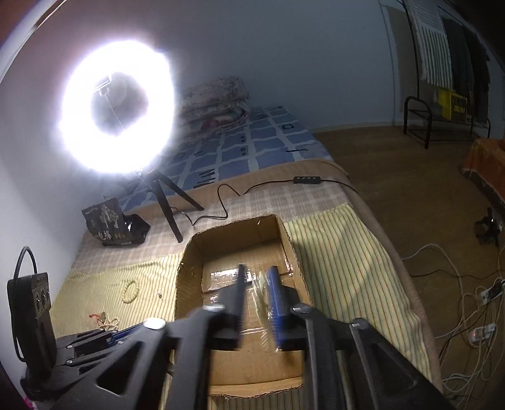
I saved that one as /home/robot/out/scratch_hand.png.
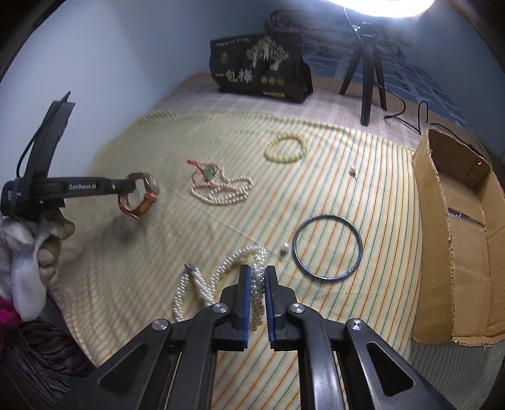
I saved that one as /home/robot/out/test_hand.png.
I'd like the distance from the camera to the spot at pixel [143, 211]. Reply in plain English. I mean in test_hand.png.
The distance from the camera to the spot at pixel [143, 211] comes out to 213 mm.

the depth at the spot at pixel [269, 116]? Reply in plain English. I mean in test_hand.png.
The distance from the camera to the spot at pixel [269, 116] comes out to 304 mm.

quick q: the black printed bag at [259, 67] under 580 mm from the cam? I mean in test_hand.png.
yes

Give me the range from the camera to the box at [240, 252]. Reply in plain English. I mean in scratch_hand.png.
The distance between the lens and the box at [240, 252] is 362 mm.

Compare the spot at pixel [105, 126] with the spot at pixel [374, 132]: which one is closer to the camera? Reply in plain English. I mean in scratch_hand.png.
Comparing the spot at pixel [105, 126] and the spot at pixel [374, 132], the smaller distance from the camera belongs to the spot at pixel [105, 126].

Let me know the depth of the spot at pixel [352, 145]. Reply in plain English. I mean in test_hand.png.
The distance from the camera to the spot at pixel [352, 145] is 243 mm.

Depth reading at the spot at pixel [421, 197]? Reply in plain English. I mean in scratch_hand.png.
Relative to the camera, the spot at pixel [421, 197] sits at a depth of 750 mm.

